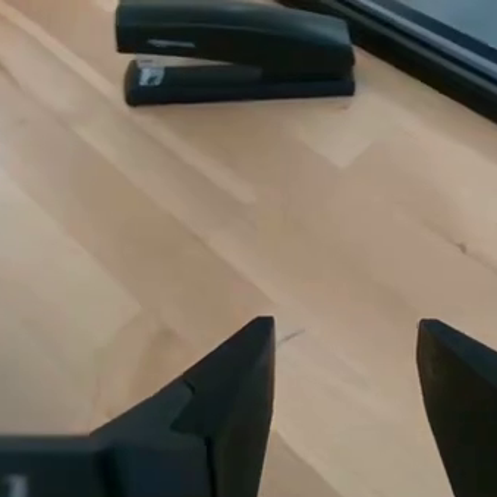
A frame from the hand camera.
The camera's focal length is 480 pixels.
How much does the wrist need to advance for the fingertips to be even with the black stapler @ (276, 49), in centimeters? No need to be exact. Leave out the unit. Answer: 23
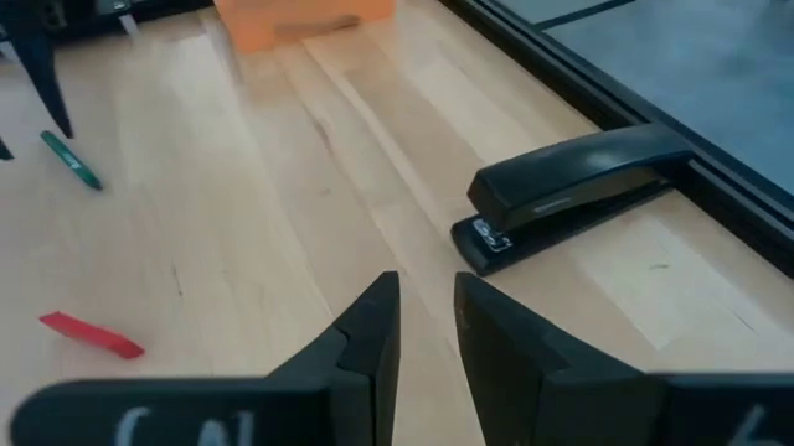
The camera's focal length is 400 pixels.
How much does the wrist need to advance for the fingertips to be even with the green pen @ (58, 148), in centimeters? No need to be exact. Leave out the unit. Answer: 20
